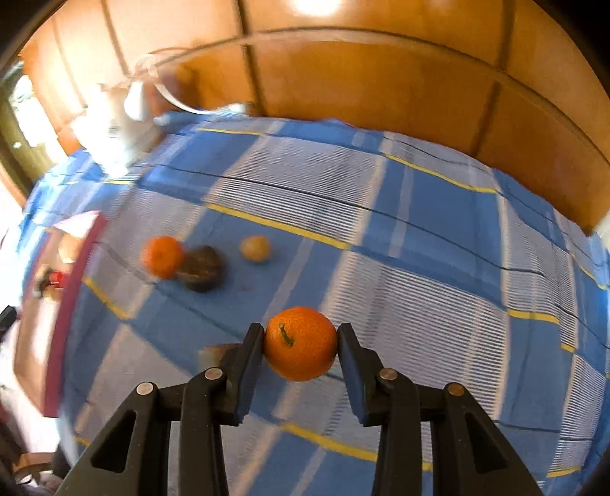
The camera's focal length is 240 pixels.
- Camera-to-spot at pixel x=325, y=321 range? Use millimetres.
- 114 mm
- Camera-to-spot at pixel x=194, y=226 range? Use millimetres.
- 240 mm
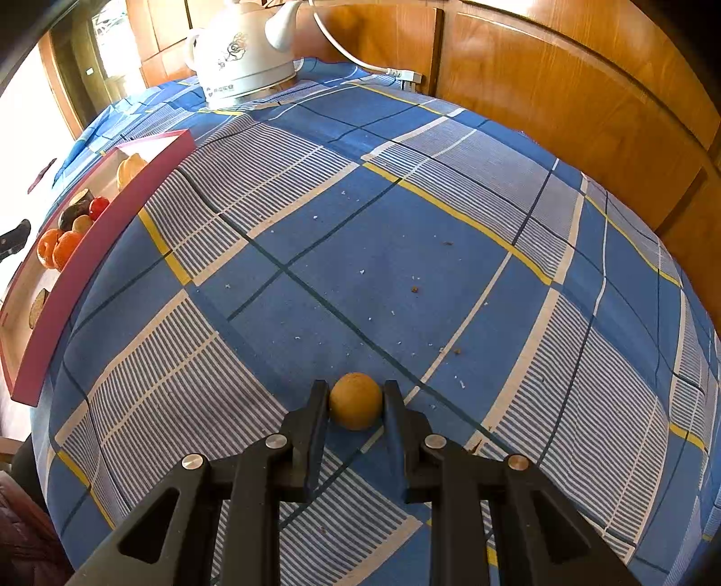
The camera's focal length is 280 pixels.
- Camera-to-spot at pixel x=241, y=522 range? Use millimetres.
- 46 mm
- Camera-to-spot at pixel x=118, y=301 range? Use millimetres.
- 136 mm
